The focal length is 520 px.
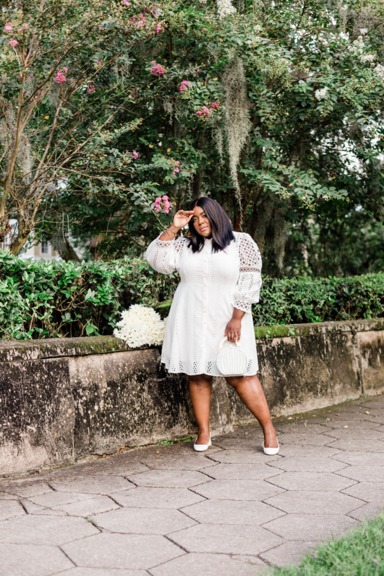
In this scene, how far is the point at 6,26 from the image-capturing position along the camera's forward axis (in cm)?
395

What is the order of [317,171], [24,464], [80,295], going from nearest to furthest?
[24,464] → [80,295] → [317,171]

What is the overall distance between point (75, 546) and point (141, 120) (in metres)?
3.75

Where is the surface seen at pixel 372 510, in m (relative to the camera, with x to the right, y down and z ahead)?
(0.91, 1.12, 2.64)

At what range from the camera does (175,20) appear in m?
4.46

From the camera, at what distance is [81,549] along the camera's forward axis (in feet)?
7.30

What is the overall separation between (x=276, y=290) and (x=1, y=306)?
269 cm

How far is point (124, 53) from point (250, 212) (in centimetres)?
273

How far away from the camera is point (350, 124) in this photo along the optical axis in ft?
18.6

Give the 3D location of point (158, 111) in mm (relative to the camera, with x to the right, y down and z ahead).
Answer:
(-355, -1845, 5477)

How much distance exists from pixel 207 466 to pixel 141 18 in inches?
144

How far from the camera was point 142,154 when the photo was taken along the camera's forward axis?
18.5ft

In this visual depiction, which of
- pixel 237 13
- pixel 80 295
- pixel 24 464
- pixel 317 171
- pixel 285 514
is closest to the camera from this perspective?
pixel 285 514

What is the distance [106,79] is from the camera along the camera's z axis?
514 cm

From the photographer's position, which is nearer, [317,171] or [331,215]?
[317,171]

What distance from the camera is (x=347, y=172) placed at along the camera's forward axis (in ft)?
21.7

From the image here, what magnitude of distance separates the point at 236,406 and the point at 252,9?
11.8 feet

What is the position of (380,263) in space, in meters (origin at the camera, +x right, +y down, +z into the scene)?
(4.36, -0.57, 12.12)

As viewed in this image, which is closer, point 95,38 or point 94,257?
point 95,38

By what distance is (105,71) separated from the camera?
16.7 ft

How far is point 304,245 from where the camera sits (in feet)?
33.9

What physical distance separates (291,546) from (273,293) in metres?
3.01

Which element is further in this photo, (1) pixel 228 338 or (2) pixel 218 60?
(2) pixel 218 60
